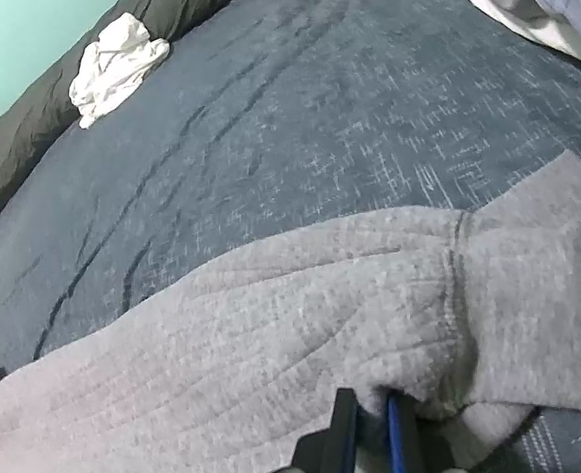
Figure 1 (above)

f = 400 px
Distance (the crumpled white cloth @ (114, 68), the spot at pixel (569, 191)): 39.0 inches
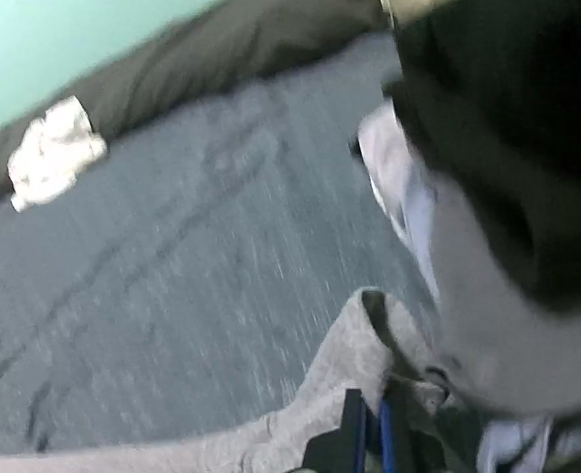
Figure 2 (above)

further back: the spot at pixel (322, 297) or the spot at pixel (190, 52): the spot at pixel (190, 52)
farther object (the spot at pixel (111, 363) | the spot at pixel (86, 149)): the spot at pixel (86, 149)
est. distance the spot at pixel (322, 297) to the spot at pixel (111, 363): 7.7 inches
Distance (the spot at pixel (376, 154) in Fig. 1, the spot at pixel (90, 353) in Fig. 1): 10.0 inches
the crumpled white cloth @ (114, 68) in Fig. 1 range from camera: 33.9 inches
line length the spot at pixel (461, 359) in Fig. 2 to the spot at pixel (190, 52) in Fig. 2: 37.8 inches
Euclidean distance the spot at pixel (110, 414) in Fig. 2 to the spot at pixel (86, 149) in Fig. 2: 30.9 inches
